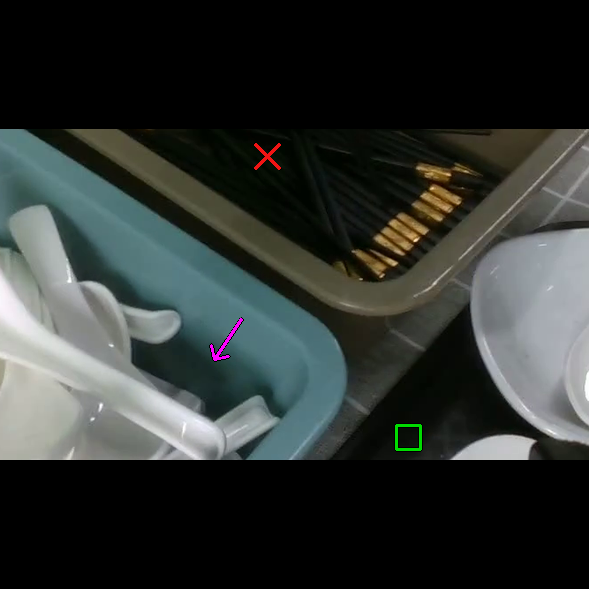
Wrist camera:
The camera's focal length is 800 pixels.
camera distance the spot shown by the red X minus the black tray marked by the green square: 111 millimeters
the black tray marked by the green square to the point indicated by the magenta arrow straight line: 96 millimeters
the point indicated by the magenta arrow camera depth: 345 millimeters
